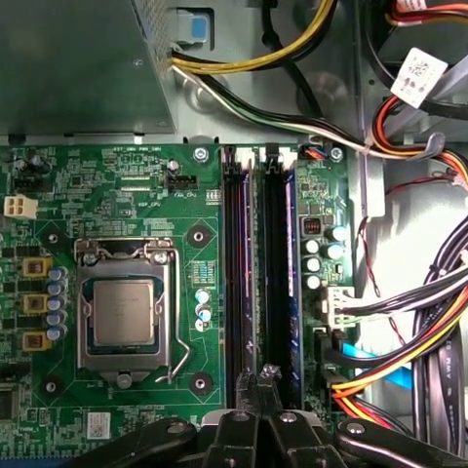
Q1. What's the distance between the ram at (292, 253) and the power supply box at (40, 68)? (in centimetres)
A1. 12.9 centimetres

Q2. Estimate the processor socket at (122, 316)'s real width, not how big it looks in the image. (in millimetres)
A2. 30 millimetres

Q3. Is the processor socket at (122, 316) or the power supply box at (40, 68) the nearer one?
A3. the power supply box

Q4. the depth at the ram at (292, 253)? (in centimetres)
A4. 18.4 centimetres

